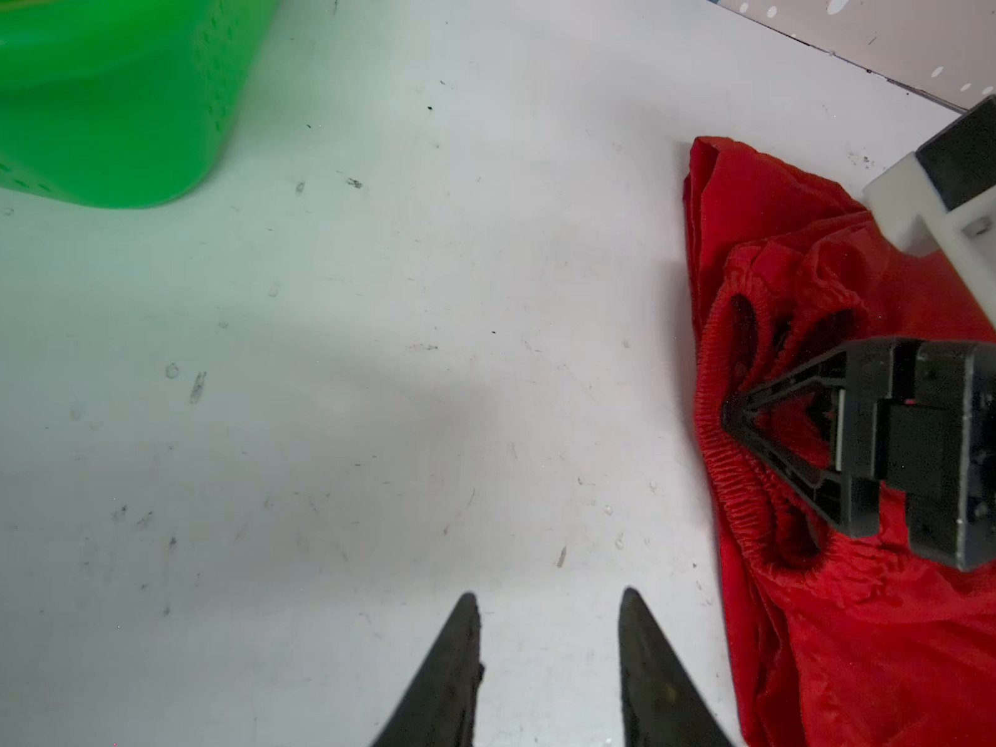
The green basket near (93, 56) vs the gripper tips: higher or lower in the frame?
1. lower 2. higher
2.
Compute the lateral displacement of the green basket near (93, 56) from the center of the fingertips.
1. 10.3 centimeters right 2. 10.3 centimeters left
2.
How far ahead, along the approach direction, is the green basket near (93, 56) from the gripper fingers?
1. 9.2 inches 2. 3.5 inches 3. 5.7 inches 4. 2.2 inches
4.
